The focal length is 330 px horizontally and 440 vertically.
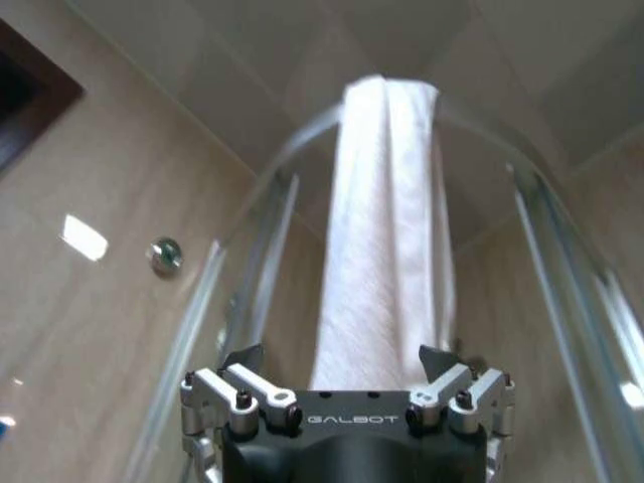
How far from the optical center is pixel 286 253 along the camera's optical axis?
1350mm

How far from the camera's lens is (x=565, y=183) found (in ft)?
3.770

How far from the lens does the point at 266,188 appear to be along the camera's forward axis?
926 mm

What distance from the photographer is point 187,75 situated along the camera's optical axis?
46.53 inches

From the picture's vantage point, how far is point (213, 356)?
0.952 meters

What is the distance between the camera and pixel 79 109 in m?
1.001

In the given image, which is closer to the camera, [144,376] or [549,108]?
[144,376]

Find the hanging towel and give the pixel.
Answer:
(387,231)

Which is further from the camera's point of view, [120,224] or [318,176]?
[318,176]

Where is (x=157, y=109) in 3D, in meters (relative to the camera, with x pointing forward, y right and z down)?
(1.182, -0.610, -0.373)

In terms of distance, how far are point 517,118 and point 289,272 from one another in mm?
911

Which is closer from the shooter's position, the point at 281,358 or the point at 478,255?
the point at 281,358

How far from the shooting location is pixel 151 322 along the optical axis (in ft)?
2.976

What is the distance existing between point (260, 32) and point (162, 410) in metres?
0.887

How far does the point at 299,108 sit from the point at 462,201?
67.9 centimetres

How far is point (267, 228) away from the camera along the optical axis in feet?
2.511

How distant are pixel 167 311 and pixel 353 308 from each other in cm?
79.7

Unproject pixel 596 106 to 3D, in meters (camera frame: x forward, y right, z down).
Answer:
(1.008, 0.839, -0.324)
